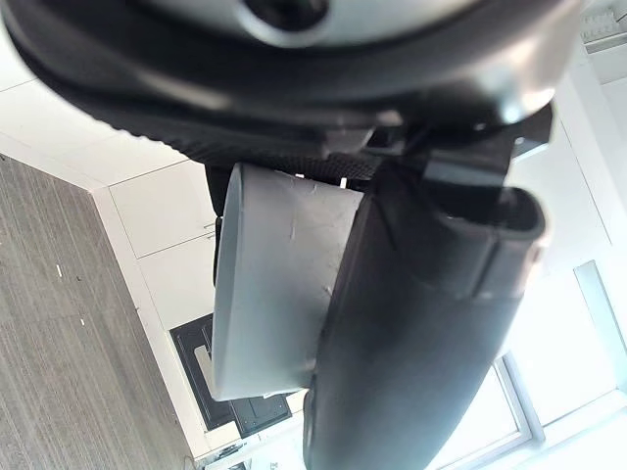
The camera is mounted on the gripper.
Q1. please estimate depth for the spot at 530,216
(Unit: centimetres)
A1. about 5.6 centimetres

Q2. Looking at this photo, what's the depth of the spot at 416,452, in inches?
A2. about 2.8 inches

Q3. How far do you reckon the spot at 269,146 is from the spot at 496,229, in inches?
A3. about 1.7 inches

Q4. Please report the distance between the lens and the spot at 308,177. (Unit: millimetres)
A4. about 104 millimetres

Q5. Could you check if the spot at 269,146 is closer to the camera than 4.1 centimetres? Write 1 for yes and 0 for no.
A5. 0

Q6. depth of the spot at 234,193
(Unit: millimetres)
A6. about 104 millimetres

